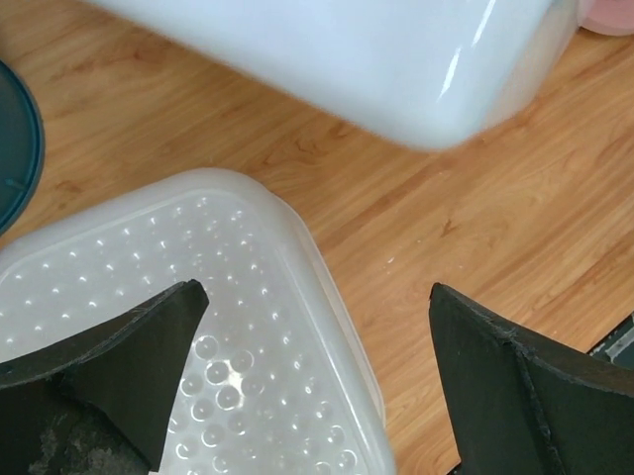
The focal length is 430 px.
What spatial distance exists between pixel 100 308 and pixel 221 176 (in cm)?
11.9

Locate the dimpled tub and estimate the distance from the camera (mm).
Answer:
(259, 317), 291 mm

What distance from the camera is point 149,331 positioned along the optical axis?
10.6 cm

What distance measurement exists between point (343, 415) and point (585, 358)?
0.743 feet

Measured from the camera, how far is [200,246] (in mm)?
292

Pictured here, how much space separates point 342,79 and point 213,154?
0.313 m

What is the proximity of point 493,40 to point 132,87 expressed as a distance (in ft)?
1.346

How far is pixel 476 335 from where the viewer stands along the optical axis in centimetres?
10.6

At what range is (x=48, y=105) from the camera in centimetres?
44.1

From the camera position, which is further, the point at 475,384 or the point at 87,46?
the point at 87,46

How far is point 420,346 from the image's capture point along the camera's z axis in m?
0.452

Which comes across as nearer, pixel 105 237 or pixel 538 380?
pixel 538 380

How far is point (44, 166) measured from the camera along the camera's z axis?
0.432m

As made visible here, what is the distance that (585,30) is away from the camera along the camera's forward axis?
535 mm

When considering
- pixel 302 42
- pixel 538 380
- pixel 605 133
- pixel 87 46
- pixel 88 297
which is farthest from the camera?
pixel 605 133

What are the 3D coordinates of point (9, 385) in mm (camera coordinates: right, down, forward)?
(-44, 21, 60)

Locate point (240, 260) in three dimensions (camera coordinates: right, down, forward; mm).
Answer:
(-53, 16, 295)

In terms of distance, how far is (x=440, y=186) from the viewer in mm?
481
